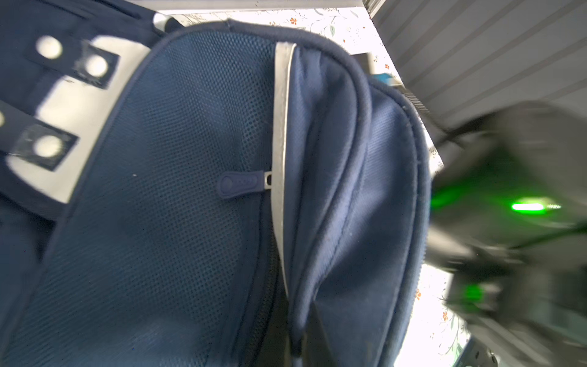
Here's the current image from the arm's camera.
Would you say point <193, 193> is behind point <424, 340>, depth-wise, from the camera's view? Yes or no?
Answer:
No
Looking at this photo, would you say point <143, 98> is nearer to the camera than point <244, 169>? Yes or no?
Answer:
No
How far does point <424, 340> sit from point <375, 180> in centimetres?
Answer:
Around 43.4 centimeters
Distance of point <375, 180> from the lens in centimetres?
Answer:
Around 7.9 centimeters
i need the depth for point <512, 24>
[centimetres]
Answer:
Around 37.5 centimeters
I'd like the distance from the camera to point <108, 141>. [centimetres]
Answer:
Around 11.3 centimeters
